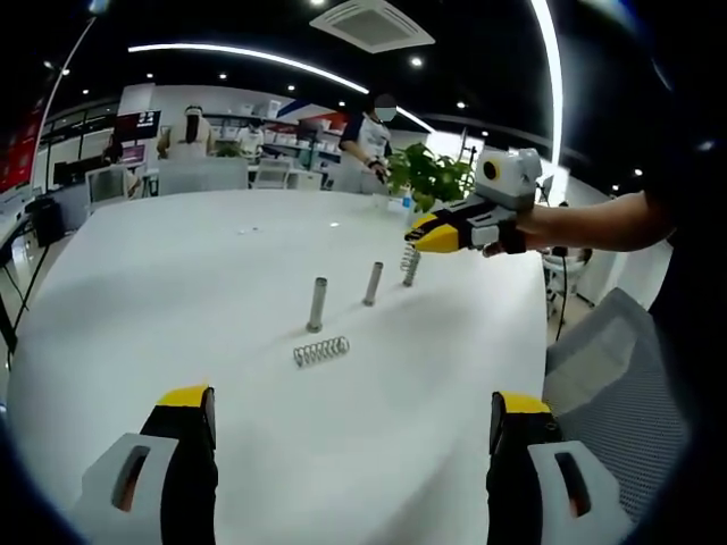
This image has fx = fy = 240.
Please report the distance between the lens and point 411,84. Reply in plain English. Seen from the camera, point 411,84 lies at a depth of 332.8 centimetres.
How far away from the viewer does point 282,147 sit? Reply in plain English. Relative to the camera, point 282,147 sits at a depth of 420.8 centimetres.
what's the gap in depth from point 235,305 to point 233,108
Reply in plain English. Behind point 235,305, at a greater camera distance, sits point 233,108, by 305.3 centimetres.
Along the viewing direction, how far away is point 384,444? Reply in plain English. In this image, the depth of point 384,444 is roughly 14.2 centimetres.
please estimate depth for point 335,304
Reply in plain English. In this image, the depth of point 335,304 is roughly 29.4 centimetres.
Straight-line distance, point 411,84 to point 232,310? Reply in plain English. Point 411,84 and point 232,310 sit about 498.7 centimetres from each other.
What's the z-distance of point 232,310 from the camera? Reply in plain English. The camera is separated from point 232,310 by 23.7 centimetres.
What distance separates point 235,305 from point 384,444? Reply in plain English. Point 384,444 lies at a distance from point 235,305 of about 20.8 centimetres.
